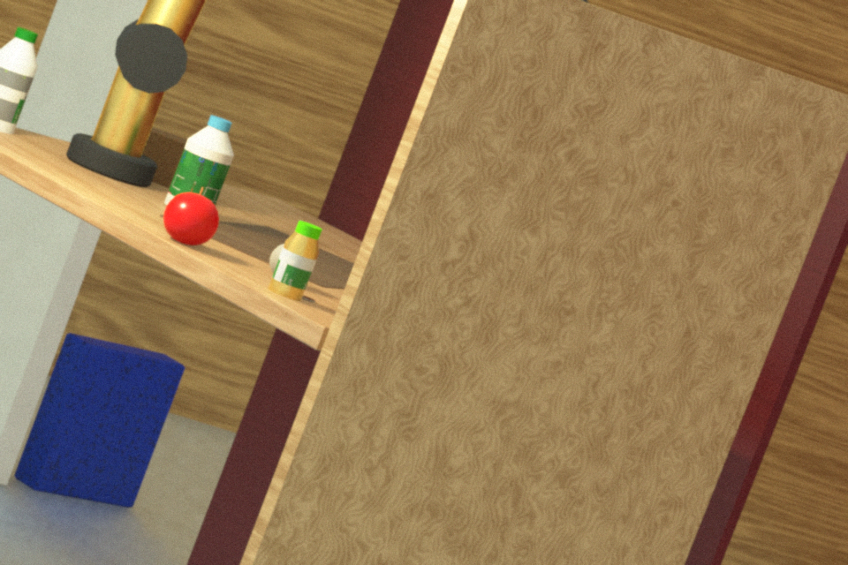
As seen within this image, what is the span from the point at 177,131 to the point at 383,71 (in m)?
2.194

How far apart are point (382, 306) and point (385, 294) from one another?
0.60 inches

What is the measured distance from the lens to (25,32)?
4.918 m

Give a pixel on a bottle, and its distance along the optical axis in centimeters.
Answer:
(16, 77), 491.2 centimeters

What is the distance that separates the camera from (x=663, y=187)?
4478 millimetres

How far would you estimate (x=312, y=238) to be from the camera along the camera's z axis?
4367 millimetres

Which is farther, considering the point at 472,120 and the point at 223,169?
the point at 223,169

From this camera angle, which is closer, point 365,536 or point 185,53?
point 365,536

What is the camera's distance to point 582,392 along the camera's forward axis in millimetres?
4507

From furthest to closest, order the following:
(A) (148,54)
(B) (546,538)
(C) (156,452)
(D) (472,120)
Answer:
(C) (156,452), (A) (148,54), (B) (546,538), (D) (472,120)

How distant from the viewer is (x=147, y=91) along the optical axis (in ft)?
15.956

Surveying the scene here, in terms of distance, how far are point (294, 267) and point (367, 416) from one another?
0.703 ft

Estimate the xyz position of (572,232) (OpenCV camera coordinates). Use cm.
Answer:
(18.1, -6.1, 440.0)

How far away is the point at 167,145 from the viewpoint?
5005 millimetres

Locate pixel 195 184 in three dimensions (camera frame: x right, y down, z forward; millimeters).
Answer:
(-302, -129, 4790)

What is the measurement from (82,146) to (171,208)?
43.7cm

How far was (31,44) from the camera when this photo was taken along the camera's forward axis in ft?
16.169

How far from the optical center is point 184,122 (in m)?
7.580
